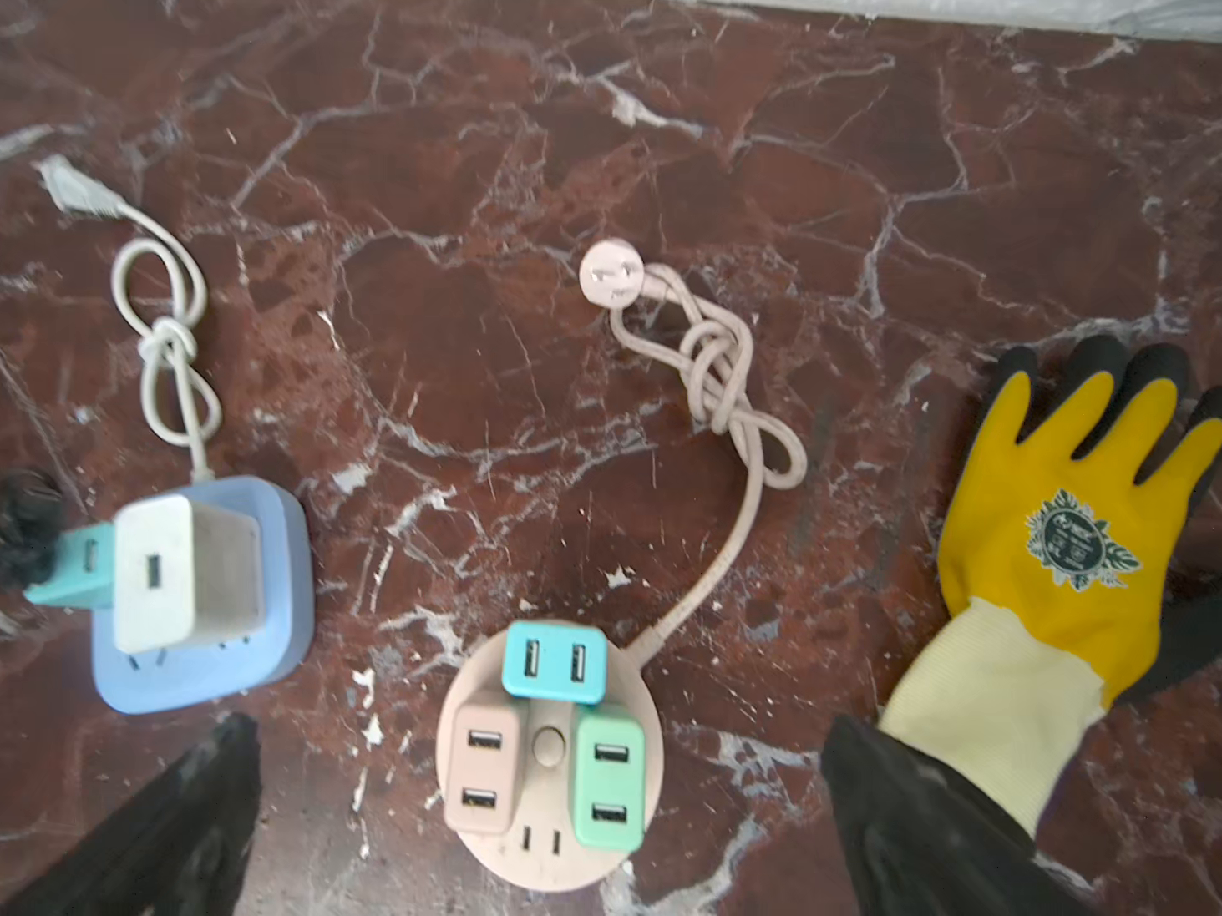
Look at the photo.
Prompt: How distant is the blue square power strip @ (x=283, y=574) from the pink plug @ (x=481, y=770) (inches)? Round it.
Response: ~5 in

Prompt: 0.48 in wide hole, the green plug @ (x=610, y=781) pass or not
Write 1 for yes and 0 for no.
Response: 0

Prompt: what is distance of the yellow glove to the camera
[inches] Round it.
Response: ~11 in

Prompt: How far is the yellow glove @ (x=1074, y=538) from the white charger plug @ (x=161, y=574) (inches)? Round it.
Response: ~16 in

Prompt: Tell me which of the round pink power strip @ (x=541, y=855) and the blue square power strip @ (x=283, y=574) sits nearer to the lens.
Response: The round pink power strip

